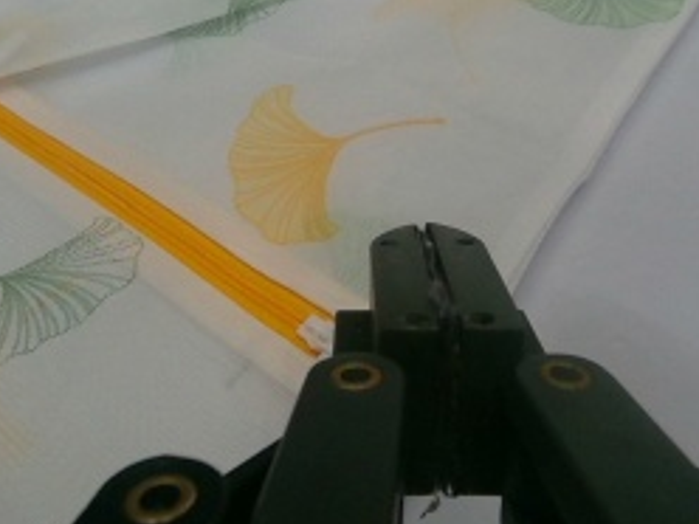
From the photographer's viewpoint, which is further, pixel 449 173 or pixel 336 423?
pixel 449 173

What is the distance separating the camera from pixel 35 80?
21.7 cm

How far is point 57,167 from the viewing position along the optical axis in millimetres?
191

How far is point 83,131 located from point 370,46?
0.318 feet

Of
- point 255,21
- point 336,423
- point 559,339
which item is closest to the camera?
point 336,423

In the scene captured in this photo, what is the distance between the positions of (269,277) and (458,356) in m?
0.090

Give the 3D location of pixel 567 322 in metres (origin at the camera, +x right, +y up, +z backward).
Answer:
(0.050, -0.014, -0.139)

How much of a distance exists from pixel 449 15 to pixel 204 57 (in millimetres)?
85

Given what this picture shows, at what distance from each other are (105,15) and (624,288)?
208mm

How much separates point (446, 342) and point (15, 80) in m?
0.207

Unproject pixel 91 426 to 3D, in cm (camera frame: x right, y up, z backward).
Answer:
(-5.9, -3.8, -14.4)

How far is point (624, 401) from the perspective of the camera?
0.065m

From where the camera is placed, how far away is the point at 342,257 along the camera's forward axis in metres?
0.157

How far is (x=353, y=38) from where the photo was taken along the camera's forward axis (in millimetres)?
203

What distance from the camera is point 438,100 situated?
0.181m

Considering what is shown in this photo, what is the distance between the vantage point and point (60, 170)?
0.191 m

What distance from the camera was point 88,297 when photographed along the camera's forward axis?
0.164 m

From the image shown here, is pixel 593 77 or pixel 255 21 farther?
pixel 255 21

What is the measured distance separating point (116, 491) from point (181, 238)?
11.8cm

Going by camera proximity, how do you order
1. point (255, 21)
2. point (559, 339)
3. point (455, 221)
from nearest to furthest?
point (559, 339)
point (455, 221)
point (255, 21)

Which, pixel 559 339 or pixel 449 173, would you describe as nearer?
pixel 559 339

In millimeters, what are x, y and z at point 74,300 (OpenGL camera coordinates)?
(-72, -10, -164)

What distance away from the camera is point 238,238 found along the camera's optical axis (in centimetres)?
16.6
